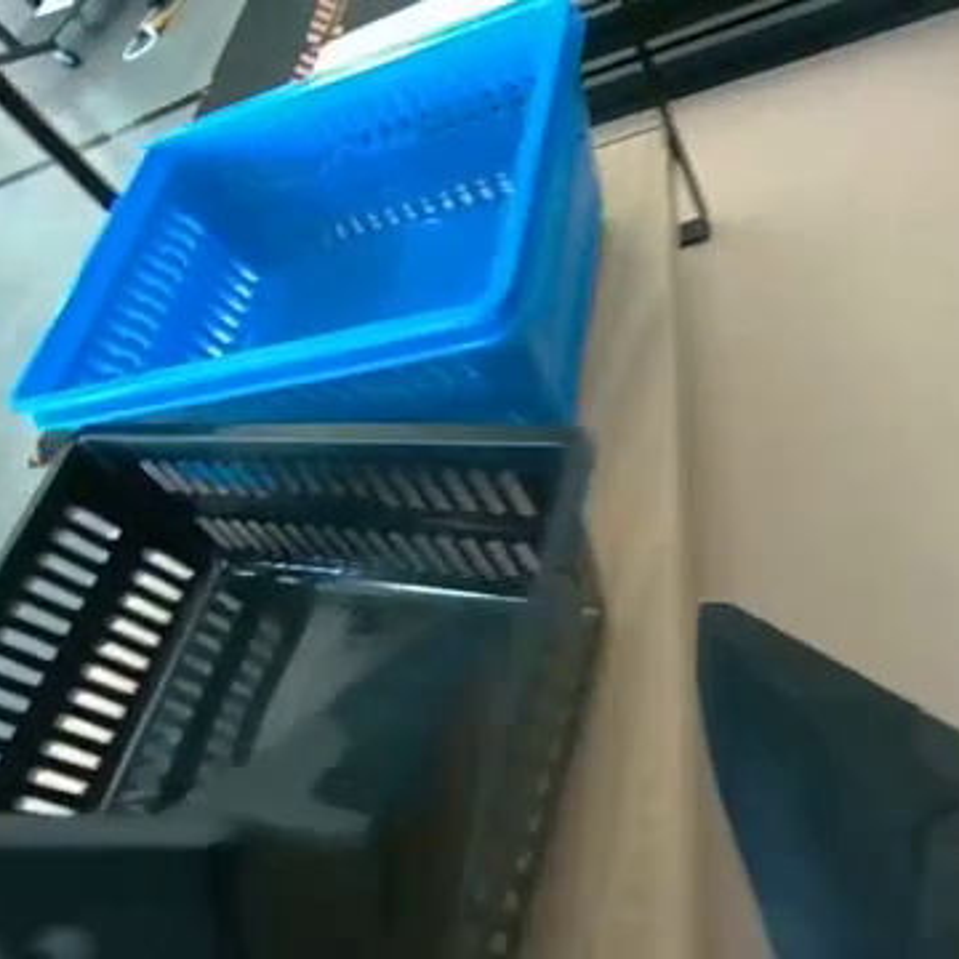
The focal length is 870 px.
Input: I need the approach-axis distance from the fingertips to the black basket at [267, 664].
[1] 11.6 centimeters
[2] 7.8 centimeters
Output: 1
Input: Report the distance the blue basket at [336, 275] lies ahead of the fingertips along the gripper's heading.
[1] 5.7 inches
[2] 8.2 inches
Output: 2
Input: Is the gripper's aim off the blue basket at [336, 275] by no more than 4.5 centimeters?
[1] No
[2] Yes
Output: 1
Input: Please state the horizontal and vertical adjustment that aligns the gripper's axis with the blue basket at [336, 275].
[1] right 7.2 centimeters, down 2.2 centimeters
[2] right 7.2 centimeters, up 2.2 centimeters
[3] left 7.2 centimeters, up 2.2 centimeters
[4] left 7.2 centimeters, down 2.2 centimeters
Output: 3
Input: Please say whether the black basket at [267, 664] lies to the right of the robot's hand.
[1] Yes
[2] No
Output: 2
